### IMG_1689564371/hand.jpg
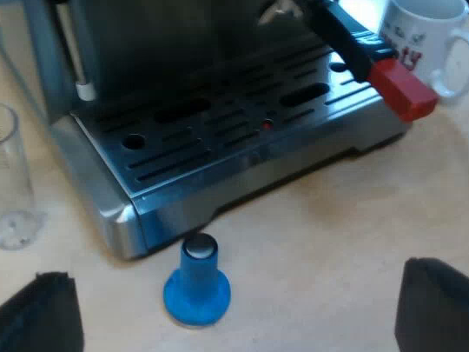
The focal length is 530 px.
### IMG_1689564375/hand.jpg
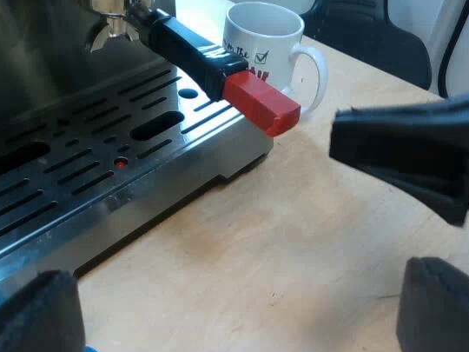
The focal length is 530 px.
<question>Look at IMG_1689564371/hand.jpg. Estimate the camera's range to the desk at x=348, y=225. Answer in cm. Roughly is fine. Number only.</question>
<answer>46</answer>
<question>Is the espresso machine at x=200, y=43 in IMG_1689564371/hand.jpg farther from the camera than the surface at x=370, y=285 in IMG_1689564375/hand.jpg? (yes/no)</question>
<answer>Yes</answer>
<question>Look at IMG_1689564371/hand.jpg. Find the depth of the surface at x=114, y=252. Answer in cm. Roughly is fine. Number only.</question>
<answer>40</answer>
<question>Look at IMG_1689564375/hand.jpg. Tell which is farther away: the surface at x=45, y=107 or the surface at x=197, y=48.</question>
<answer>surface at x=45, y=107</answer>
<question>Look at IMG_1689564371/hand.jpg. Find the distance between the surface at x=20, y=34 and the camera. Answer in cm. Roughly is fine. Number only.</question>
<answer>42</answer>
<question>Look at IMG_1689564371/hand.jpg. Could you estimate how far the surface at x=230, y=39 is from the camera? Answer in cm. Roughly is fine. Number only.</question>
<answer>50</answer>
